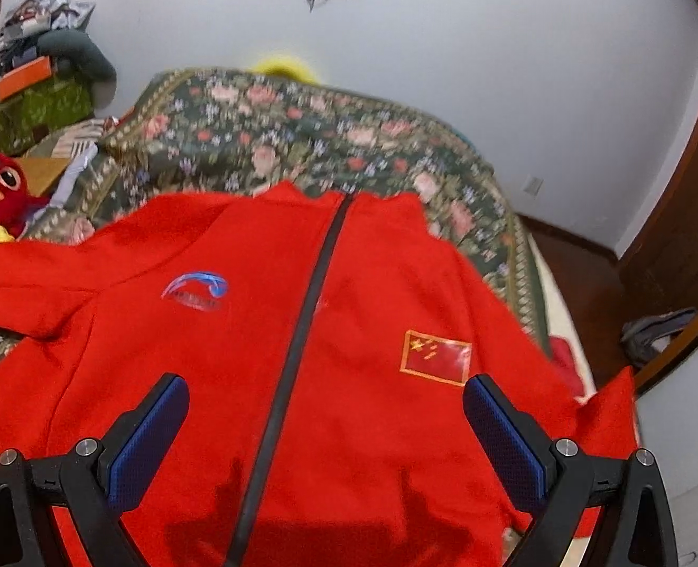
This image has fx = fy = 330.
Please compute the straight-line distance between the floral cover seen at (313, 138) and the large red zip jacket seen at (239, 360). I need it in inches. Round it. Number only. 16
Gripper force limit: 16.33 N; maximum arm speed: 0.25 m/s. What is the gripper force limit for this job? The gripper force limit is 16.33 N.
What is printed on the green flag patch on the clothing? The flag patch is red, with yellow stars.
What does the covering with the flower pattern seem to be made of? Fabric
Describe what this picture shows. A red jacket with a dark front zip is spread out on a floral-covered bed, with a gripper's black and blue fingers at the bottom of the view.
